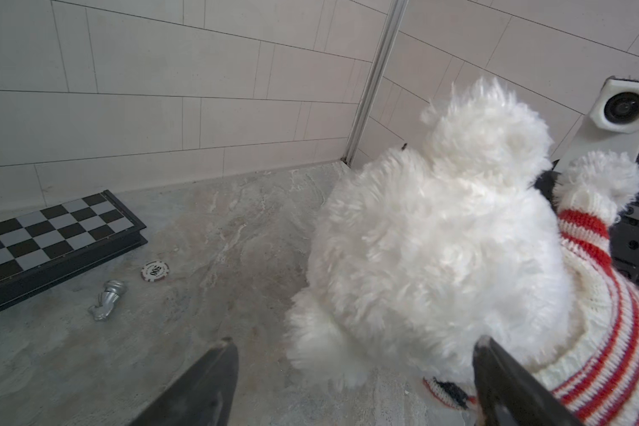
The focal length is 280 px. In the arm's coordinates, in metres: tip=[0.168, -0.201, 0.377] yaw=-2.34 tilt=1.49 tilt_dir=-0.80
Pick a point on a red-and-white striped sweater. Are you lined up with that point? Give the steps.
Red-and-white striped sweater: at (612, 340)
Going straight down, the gripper lands: below the image
Offset right in the image ~ 0.133 m
Offset up in the image ~ 0.026 m
Image right, in the arm's axes = (cos(yaw), sin(yaw)) = (cos(-2.34), sin(-2.34)) = (-0.696, -0.718)
Image up, in the arm's axes = (-sin(yaw), cos(yaw)) = (0.718, -0.696)
Move = offset right * image right + offset up * image up = 0.133 * (-0.696, -0.718) + 0.026 * (0.718, -0.696) = (-0.074, -0.114) m
New position = tip + move = (0.168, -0.201) + (-0.074, -0.114) = (0.094, -0.315) m
Distance to move = sqrt((-0.074)**2 + (-0.114)**2) = 0.136 m
Lined up (within 0.02 m)? 0.136 >= 0.02, so no
